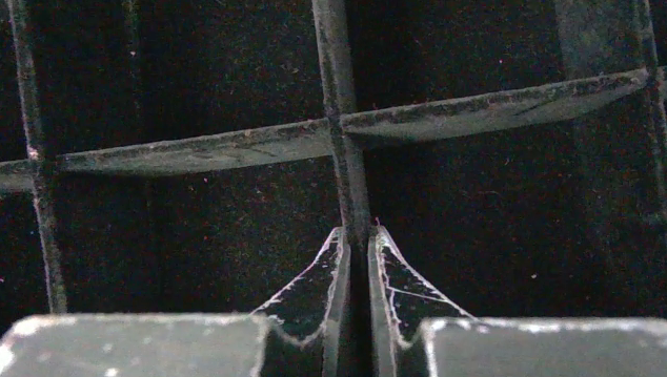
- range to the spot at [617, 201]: 5.4 inches
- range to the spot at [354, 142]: 5.3 inches
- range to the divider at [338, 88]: 4.8 inches
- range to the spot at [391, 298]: 3.4 inches
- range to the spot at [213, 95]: 7.0 inches
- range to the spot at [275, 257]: 6.9 inches
